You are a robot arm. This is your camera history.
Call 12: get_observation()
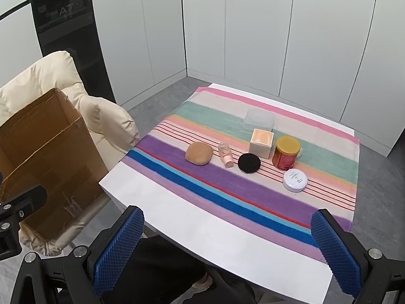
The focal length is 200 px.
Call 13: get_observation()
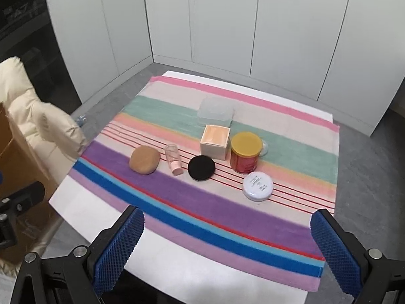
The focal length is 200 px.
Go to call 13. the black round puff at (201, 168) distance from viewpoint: 39.0 cm.
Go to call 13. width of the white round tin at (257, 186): 5.5 cm.
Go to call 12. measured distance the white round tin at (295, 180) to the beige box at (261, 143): 11.5 cm.
